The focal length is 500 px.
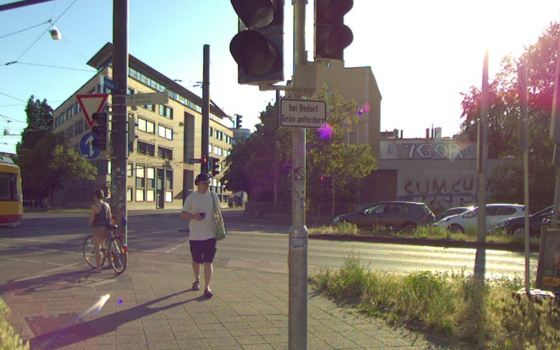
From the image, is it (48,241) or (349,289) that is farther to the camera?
(48,241)

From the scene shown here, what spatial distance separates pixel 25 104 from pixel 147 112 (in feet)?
60.4

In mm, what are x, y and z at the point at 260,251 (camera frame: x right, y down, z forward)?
(-540, 1931, 13075)

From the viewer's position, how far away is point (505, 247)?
48.6ft

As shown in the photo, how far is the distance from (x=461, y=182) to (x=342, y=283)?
1484 inches

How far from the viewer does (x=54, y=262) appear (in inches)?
402

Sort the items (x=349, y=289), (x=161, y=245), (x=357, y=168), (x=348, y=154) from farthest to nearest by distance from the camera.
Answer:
(x=357, y=168), (x=348, y=154), (x=161, y=245), (x=349, y=289)

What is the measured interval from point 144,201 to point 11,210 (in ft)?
181

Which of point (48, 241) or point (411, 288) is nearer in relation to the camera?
point (411, 288)

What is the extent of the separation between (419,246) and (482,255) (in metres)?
2.00

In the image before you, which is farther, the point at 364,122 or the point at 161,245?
the point at 364,122

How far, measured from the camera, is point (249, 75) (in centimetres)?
402

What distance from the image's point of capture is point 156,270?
930 centimetres

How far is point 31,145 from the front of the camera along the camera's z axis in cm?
5658

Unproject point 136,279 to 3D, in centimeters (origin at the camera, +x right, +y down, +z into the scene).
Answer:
(-247, 171, 837)

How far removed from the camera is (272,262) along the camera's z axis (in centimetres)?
1107

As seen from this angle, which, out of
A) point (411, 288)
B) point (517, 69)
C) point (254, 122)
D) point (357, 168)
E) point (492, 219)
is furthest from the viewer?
point (254, 122)

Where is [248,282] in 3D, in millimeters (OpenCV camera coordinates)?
(-535, 1744, 8388)

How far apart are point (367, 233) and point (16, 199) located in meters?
17.2

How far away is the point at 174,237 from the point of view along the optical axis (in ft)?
52.9

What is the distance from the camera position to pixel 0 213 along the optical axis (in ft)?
72.8

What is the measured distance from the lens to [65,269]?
9243 mm

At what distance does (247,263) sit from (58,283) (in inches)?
165
